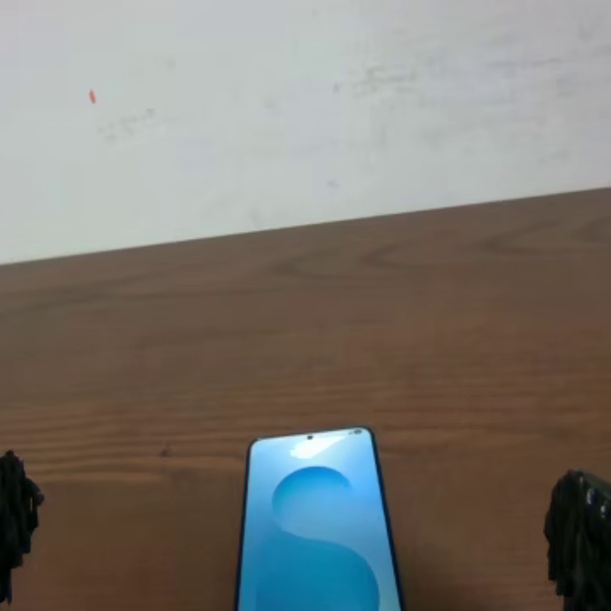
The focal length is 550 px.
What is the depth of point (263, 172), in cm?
58.6
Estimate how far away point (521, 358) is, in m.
0.375
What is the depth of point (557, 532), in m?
0.095
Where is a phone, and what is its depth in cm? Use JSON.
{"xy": [316, 543], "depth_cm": 26.6}
